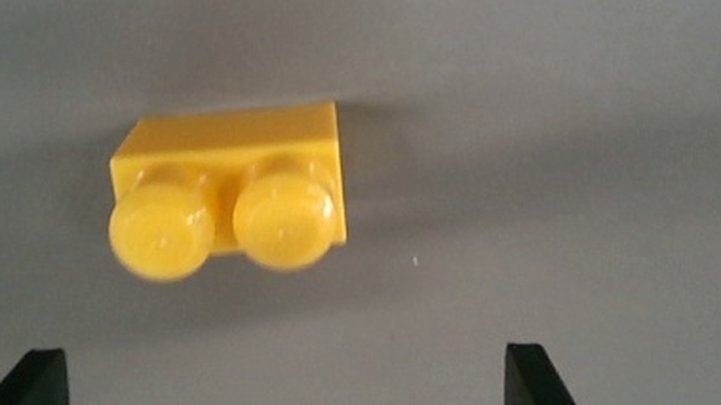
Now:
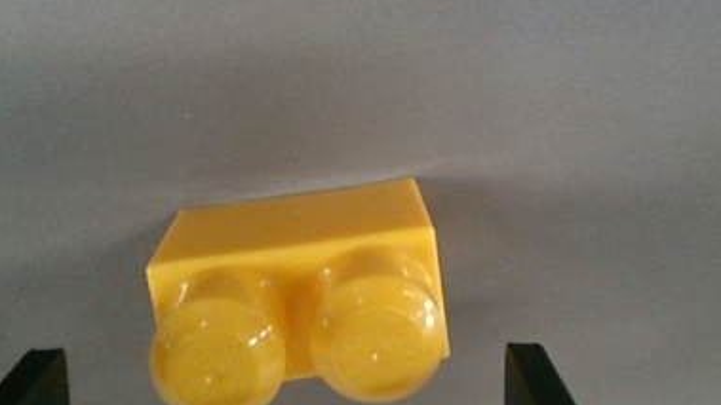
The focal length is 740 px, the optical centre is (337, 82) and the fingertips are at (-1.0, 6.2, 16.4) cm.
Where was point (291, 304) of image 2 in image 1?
[223, 193]
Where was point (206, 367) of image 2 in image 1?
[152, 237]
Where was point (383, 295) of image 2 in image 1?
[292, 190]
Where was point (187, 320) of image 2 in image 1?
[140, 200]
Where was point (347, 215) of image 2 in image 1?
[273, 128]
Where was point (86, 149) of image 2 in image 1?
[64, 63]
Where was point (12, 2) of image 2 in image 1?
out of view
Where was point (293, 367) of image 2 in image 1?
[221, 241]
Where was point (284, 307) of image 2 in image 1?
[217, 194]
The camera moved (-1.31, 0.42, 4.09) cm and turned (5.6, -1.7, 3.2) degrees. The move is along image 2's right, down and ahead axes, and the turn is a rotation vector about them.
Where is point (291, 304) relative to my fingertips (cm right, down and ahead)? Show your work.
In image 1: (223, 193)
Lens distortion: small
With the camera's turn undone = (223, 193) rotated by (-5.6, 1.7, -3.2) degrees = (252, 273)
Parallax in x = 252 - 291 = -39 px
Pixels from centre = 252 - 337 = -85 px
Depth = (focal length · move right - pixels from centre · move ahead) / parallax = (740 · (-1.31) - (-85) · 4.09) / (-39) = (-969.4 - (-347.65)) / (-39) = -621.75 / (-39) = 15.9 cm
Right of the camera = (x - centre x) · depth / focal length = (291 - 337) · 15.9 / 740 = -1.0 cm
Down from the camera = (y - centre y) · depth / focal length = (304 - 82) · 15.9 / 740 = 4.8 cm
Offset = (right, down, depth) - fingertips = (-1.0, 4.8, 15.9) - (-1.0, 6.2, 16.4) = (0.0, -1.4, -0.5) cm
Is that point where the fingertips would close? maybe
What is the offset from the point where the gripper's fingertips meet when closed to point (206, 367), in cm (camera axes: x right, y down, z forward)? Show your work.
In image 1: (152, 237)
Lens distortion: small
With the camera's turn undone = (152, 237) rotated by (-5.6, 1.7, -3.2) degrees = (182, 323)
Parallax in y = 323 - 367 = -44 px
Pixels from centre = 323 - 82 = 241 px
Depth = (focal length · move down - pixels from centre · move ahead) / parallax = (740 · 0.42 - 241 · 4.09) / (-44) = (310.8 - 985.69) / (-44) = -674.89 / (-44) = 15.3 cm
Right of the camera = (x - centre x) · depth / focal length = (206 - 337) · 15.3 / 740 = -2.7 cm
Down from the camera = (y - centre y) · depth / focal length = (367 - 82) · 15.3 / 740 = 5.9 cm
Offset = (right, down, depth) - fingertips = (-2.7, 5.9, 15.3) - (-1.0, 6.2, 16.4) = (-1.7, -0.3, -1.1) cm
Is that point where the fingertips would close? yes
